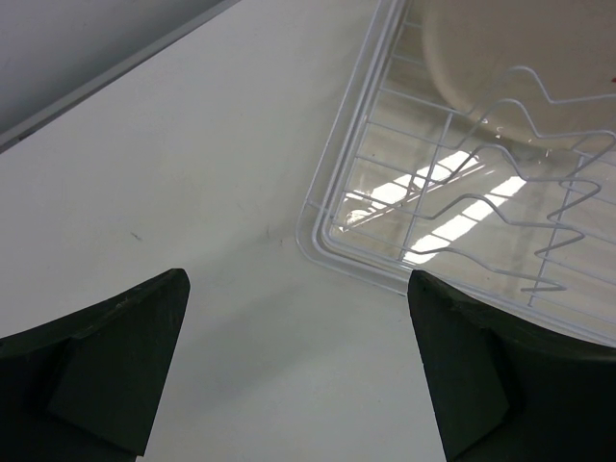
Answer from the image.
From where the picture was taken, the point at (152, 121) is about 38.0 centimeters away.
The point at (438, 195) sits 33.9 centimeters from the camera.
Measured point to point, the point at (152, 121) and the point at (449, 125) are 29.0 centimeters apart.
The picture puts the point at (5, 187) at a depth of 39.2 centimeters.
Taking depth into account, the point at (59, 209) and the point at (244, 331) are 23.2 centimeters apart.
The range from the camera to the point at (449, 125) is 33.8 centimeters.
